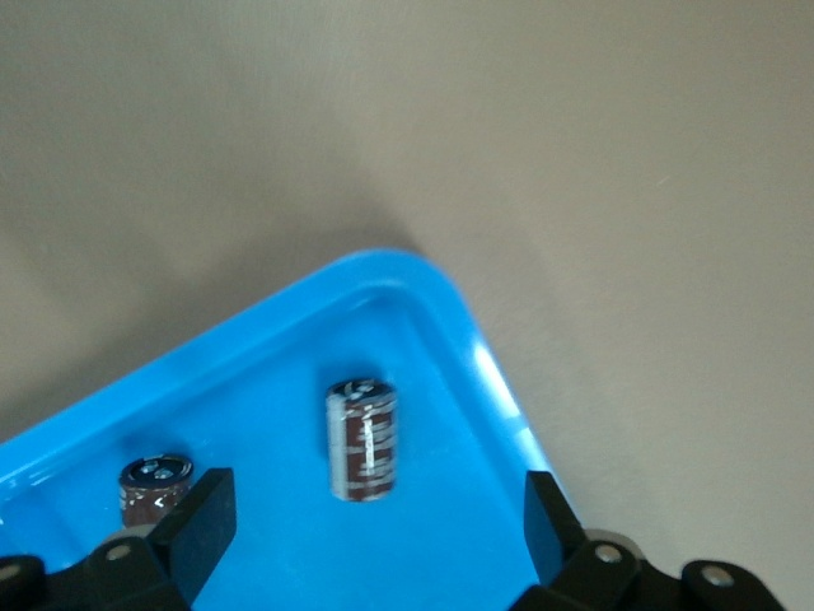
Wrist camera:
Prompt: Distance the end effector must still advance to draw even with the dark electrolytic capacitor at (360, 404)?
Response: 4.0cm.

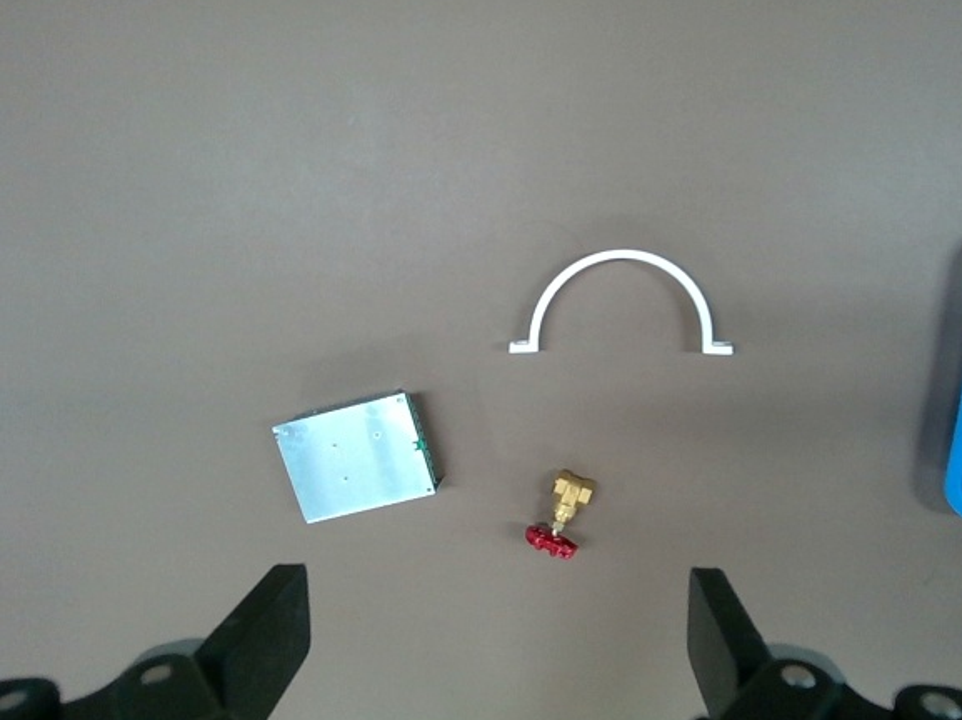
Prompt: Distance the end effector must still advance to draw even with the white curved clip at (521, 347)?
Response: 41.9cm.

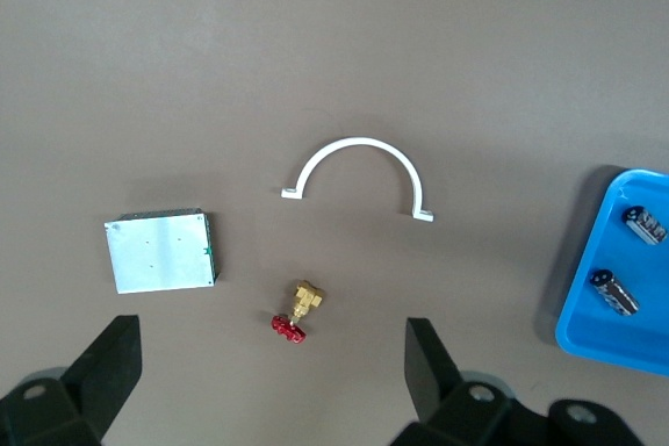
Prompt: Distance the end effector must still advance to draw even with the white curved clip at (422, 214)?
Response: 41.4cm.

